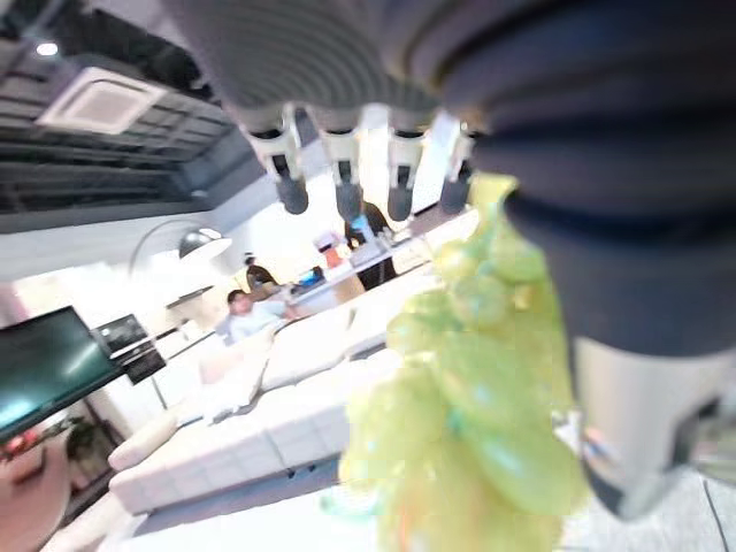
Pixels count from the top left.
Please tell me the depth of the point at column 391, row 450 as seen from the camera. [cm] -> Close to 10.8 centimeters.
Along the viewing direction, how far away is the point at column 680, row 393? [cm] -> 6.9 centimeters.
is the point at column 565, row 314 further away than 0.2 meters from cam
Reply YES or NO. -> NO
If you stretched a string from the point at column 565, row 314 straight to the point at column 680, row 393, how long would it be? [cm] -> Just about 2.5 centimeters.
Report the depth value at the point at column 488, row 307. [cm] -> It's about 12.2 centimeters away.
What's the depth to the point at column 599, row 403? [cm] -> Roughly 7.9 centimeters.
